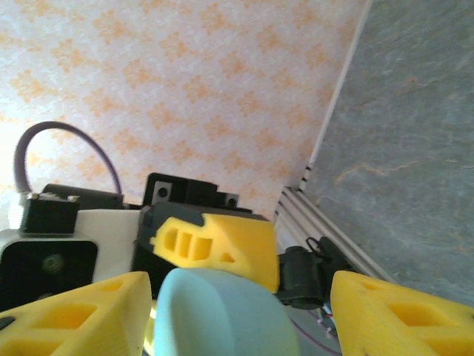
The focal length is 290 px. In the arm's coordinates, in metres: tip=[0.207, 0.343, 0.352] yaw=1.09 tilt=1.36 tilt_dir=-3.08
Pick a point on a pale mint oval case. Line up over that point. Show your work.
Pale mint oval case: pixel (215, 313)
Spot straight below the gripper: (241, 284)
Error right in the image ≈ 0.006 m, ignoring height (the point only appears left of the landing spot because of the viewpoint)
Error up in the image ≈ -0.010 m
Image right, in the arm's axes = (cos(yaw), sin(yaw)) = (cos(1.09), sin(1.09)) = (0.462, 0.887)
Image up, in the arm's axes = (-sin(yaw), cos(yaw)) = (-0.887, 0.462)
Move = error right × image right + error up × image up = 0.006 × (0.462, 0.887) + (-0.010) × (-0.887, 0.462) = (0.012, 0.001) m
Target = tip + move = (0.207, 0.343) + (0.012, 0.001) = (0.219, 0.344) m
Length of the move = √(0.012² + 0.001²) = 0.012 m
Already lined up (within 0.02 m)? 0.012 < 0.02, so yes
